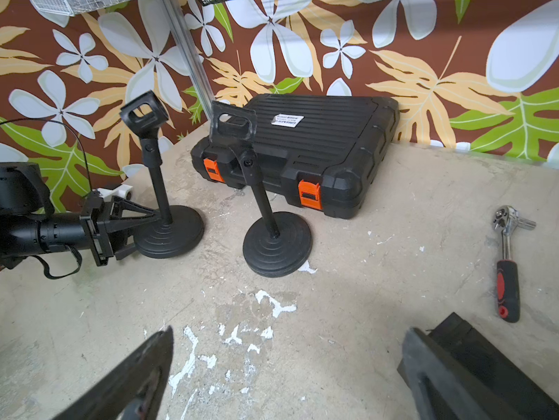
Estimate depth: the surface at [336, 302].
a) 30.0 cm b) 15.4 cm
a
From the viewpoint of this shot, is the surface at [531, 280] under 20 cm away?
a) Yes b) No
b
I want to know how far the surface at [265, 148] is from the camera.
a) 44.1 cm b) 95.1 cm
a
So how much further back is the surface at [77, 90] than the surface at [357, 101], then?
a) 5.1 cm b) 7.8 cm
b
I'm trying to figure out how much farther back the surface at [99, 101] is than the surface at [409, 120]. Any idea?
a) 3.7 cm b) 18.9 cm c) 6.4 cm d) 11.0 cm
d
How far do you reckon the surface at [99, 101] is from the surface at [531, 280]?
a) 40.4 cm b) 87.6 cm
b
Find the real distance, not the image one, between the surface at [409, 120] and the surface at [336, 302].
a) 39.4 cm b) 21.3 cm
a
